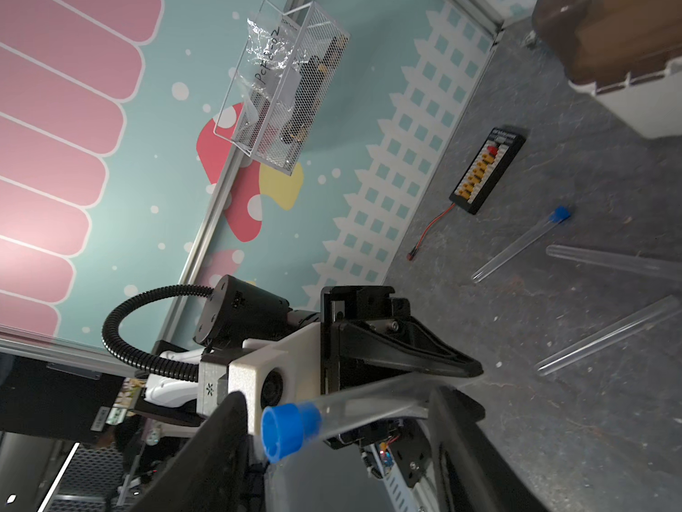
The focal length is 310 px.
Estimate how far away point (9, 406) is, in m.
0.666
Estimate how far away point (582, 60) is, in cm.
30.0
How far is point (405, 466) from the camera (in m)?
0.495
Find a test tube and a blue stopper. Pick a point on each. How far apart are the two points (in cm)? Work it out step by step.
Test tube: pixel (561, 213), depth ≈ 40.7 cm
Blue stopper: pixel (291, 423), depth ≈ 11.3 cm
Gap in the image plane ≈ 33.3 cm
Depth gap = 40.7 - 11.3 = 29.4 cm
Distance = sqrt(gap in the image plane^2 + depth gap^2) = sqrt(33.3^2 + 29.4^2) = 44.4 cm
